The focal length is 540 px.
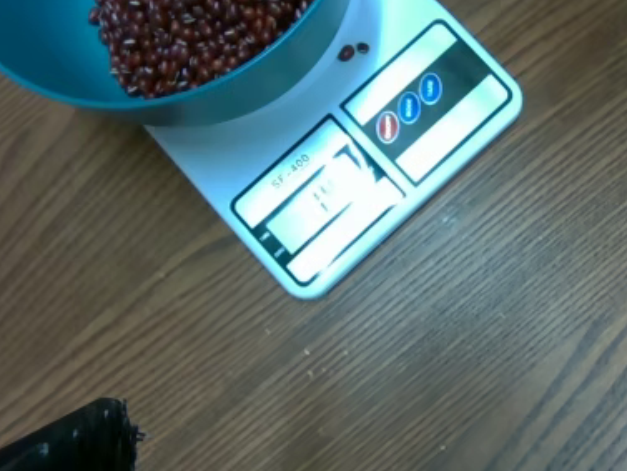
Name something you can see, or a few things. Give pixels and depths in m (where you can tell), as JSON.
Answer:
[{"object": "display window", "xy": [320, 202]}, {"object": "scale", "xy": [411, 122], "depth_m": 0.262}]

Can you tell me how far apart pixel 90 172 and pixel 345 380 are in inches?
7.17

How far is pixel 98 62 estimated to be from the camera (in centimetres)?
27.5

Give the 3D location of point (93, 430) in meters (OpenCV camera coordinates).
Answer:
(-0.034, 0.030, 0.089)

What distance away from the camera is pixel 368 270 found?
273 mm

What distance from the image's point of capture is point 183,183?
1.003 feet

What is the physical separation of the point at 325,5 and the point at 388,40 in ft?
0.251

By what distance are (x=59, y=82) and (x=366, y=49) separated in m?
0.137

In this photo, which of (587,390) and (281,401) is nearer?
(587,390)

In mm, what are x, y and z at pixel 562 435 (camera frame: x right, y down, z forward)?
(116, 94, 237)

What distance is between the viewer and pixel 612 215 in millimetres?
248

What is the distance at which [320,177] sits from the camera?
0.267 meters

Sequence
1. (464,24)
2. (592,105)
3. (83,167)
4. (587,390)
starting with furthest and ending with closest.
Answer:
(83,167) > (464,24) > (592,105) > (587,390)

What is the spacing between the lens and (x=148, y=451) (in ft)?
0.930

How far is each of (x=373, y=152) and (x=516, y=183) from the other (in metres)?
0.074

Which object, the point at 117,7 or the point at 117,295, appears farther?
the point at 117,295

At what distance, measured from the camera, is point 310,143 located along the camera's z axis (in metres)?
0.269

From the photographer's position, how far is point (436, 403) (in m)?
0.253
